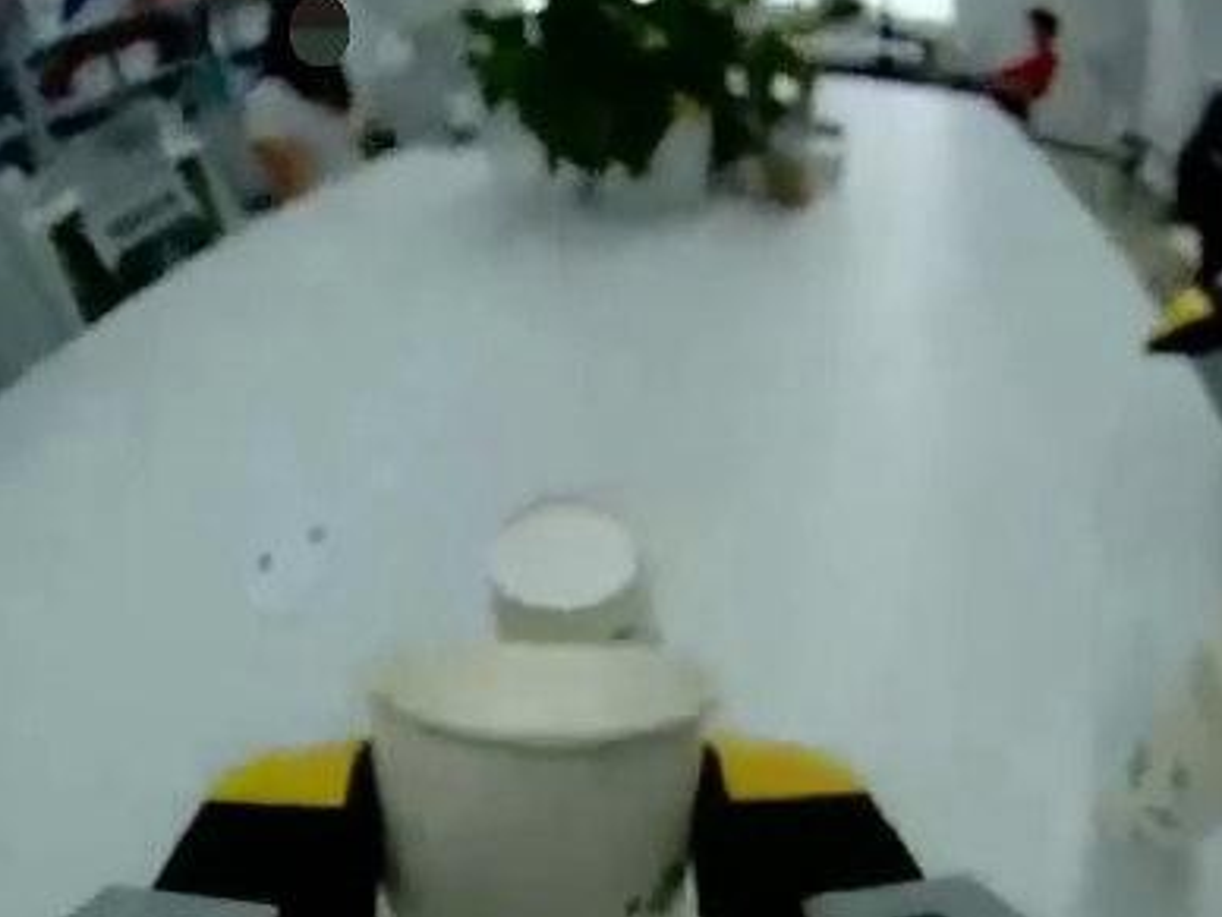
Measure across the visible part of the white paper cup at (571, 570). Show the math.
Real span ≈ 4.9 cm
Endpoints: (489, 570), (640, 570)
Apparent span = 640 - 489 = 151 px
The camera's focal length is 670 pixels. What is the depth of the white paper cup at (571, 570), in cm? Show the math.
Distance from the camera = focal length · real span / apparent span = 670 · 4.9 / 151 = 21.7 cm
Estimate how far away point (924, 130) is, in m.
0.977
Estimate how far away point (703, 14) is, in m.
0.526
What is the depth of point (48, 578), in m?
0.374
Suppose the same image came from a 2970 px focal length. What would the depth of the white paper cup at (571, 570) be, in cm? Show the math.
Distance from the camera = focal length · real span / apparent span = 2970 · 4.9 / 151 = 96.4 cm
